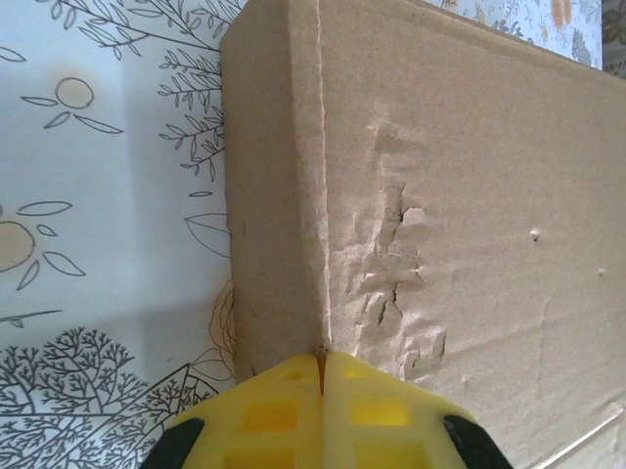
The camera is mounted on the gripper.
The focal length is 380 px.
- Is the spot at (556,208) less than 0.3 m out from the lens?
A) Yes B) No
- A)
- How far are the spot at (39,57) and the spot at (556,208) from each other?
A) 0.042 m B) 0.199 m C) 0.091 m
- B)
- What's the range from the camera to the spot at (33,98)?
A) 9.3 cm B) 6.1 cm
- A)
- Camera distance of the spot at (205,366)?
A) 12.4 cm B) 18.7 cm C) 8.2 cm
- A)
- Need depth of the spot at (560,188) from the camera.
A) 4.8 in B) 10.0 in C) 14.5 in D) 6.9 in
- D)
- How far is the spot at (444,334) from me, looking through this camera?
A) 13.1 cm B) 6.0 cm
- A)
